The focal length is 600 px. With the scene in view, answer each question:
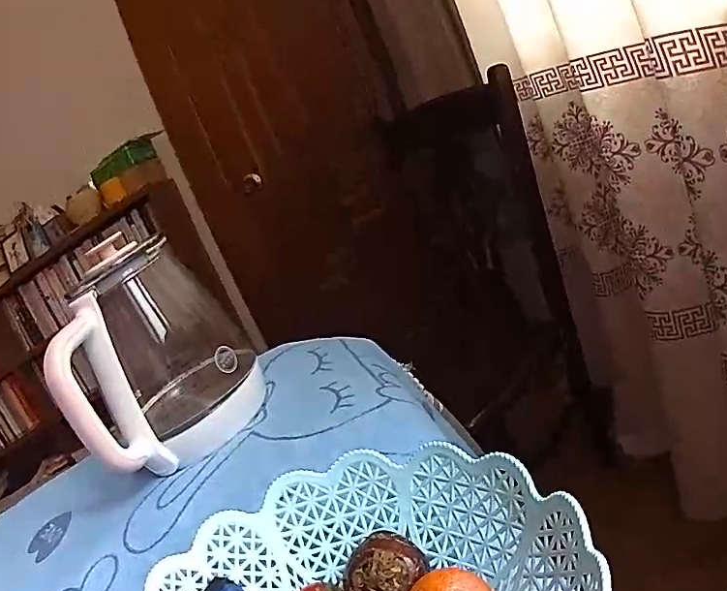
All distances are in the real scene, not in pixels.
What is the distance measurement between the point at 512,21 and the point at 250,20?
1.260 metres

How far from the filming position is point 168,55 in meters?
1.942

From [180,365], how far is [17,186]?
6.264 feet

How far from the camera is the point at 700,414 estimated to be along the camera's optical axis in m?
0.815

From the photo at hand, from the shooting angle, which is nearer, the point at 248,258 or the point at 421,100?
the point at 421,100

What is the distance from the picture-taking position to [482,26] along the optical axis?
1.169 meters

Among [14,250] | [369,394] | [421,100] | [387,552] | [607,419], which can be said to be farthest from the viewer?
[14,250]

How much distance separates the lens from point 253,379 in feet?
1.764

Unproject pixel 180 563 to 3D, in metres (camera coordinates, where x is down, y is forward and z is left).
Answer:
(0.124, 0.262, 0.095)

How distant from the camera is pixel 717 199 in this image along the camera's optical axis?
0.579 metres

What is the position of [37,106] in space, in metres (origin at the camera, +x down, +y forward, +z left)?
(-0.755, 1.920, 1.239)

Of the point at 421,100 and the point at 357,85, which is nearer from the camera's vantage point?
the point at 421,100

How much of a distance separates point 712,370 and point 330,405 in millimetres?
640

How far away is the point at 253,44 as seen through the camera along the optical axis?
1.955 meters

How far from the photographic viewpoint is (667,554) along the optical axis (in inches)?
35.27

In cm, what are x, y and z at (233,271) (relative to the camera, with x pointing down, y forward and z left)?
(-9.6, 212.8, 47.0)

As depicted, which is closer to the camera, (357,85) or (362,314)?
(357,85)

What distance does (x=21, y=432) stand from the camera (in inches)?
82.21

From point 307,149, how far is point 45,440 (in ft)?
4.877

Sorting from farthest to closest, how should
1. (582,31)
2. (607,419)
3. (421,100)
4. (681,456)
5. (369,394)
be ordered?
(421,100) > (607,419) > (681,456) > (582,31) > (369,394)

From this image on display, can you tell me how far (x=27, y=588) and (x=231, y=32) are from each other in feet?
6.311

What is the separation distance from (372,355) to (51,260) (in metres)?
1.764

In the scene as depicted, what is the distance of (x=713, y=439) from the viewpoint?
2.674ft
